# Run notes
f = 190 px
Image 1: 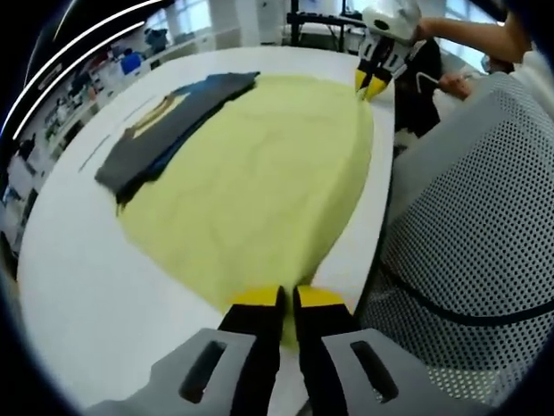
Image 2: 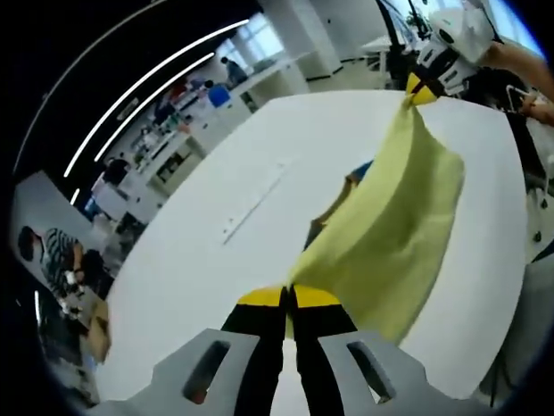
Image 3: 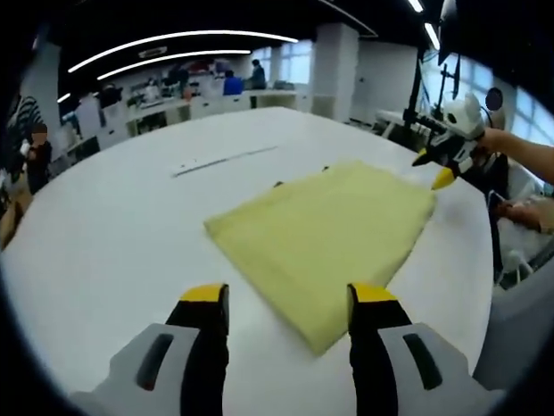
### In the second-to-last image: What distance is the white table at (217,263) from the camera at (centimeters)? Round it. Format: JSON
{"estimate_cm": 41}

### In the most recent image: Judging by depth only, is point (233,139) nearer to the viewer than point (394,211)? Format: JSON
{"estimate": false}

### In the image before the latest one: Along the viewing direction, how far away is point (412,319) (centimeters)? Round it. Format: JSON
{"estimate_cm": 16}

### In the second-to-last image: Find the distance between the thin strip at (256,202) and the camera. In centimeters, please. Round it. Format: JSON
{"estimate_cm": 47}

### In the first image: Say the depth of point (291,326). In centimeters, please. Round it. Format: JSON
{"estimate_cm": 11}

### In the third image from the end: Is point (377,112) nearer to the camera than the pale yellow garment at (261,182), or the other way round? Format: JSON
{"estimate": "pale yellow garment at (261,182)"}

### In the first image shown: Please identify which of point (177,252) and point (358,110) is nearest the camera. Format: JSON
{"estimate": "point (177,252)"}

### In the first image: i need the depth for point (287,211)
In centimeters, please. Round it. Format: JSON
{"estimate_cm": 15}

